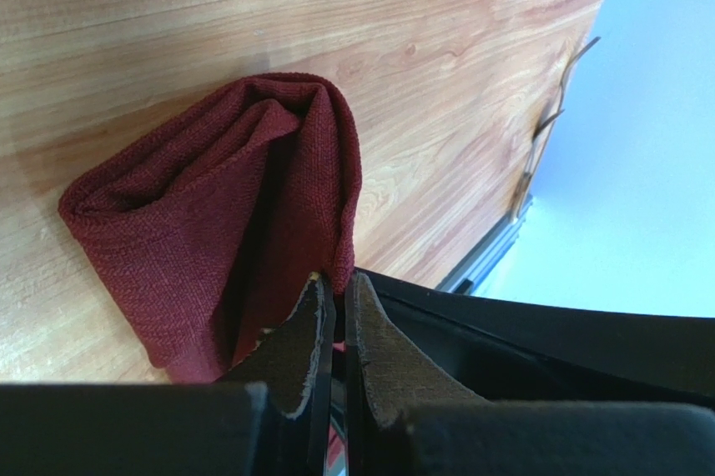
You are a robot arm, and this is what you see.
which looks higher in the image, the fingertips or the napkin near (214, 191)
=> the napkin near (214, 191)
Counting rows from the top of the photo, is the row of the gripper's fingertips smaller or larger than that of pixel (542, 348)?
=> smaller
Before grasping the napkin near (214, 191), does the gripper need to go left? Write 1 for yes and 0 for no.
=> 1
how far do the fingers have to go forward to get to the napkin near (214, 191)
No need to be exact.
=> 18 millimetres
